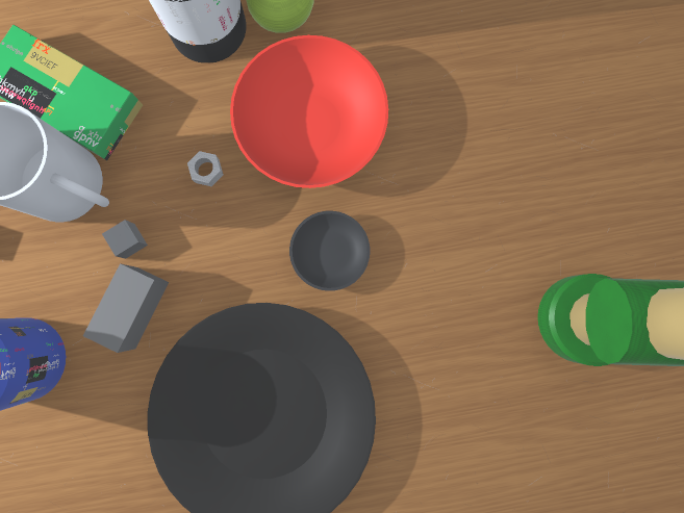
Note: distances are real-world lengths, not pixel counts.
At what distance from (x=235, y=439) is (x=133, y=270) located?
0.673 feet

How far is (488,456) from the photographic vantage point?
1.788 ft

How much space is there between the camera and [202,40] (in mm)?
527

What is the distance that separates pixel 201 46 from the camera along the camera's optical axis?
1.769 feet

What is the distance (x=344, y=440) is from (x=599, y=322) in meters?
0.27

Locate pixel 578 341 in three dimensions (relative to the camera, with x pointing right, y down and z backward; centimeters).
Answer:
(23.7, 8.6, -52.5)

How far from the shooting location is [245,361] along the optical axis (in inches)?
21.31

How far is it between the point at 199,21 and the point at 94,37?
16.7 cm

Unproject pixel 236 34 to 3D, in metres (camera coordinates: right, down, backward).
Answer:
(-0.116, -0.243, -0.557)

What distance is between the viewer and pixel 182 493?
1.668 ft

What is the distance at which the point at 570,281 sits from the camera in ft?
1.75

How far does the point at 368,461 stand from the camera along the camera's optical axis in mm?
516

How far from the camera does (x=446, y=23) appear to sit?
59.1 centimetres

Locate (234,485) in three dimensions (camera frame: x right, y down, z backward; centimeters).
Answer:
(-11.1, 23.7, -52.5)

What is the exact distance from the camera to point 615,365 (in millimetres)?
559

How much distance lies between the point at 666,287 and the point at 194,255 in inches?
17.46

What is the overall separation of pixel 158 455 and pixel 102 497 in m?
0.08
